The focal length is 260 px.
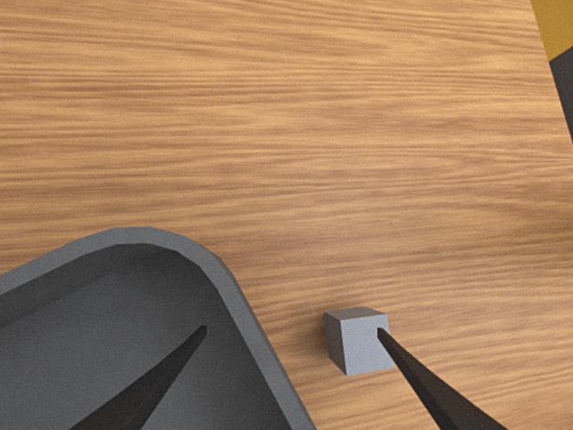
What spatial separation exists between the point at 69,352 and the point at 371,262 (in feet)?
0.662

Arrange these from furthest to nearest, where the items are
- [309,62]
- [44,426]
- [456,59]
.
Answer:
1. [456,59]
2. [309,62]
3. [44,426]

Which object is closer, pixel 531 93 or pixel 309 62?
pixel 309 62

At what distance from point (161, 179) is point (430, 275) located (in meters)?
0.215

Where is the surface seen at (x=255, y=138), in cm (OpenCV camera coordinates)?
(-2.4, -5.9, 20.2)

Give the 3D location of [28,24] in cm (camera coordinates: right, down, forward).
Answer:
(-18.2, -13.4, 18.6)

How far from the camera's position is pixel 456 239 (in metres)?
0.219

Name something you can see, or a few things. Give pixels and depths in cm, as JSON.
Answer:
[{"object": "cube", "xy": [356, 340], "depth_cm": 15.8}]

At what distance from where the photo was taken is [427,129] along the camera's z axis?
0.768 ft

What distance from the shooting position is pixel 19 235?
0.532ft

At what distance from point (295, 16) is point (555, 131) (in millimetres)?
276

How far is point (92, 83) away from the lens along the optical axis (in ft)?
0.613

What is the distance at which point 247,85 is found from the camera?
209 millimetres

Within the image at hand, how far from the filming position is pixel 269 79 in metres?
0.214

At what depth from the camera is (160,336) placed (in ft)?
0.538

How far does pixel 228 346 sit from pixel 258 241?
0.071 meters

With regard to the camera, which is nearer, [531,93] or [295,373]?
[295,373]

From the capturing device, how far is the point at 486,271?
219 mm
